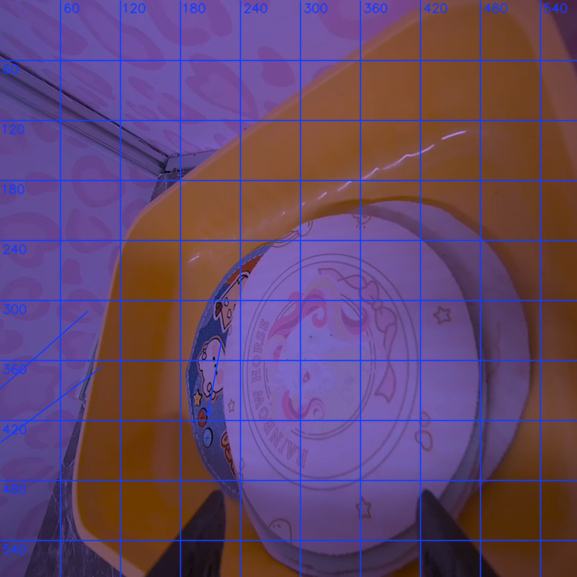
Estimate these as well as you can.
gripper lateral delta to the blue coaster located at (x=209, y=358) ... Left 9.5 cm
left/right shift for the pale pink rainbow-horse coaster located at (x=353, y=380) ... Right 1.9 cm
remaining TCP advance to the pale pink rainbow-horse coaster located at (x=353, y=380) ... 7.5 cm
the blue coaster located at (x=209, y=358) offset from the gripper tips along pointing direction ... 16.3 cm
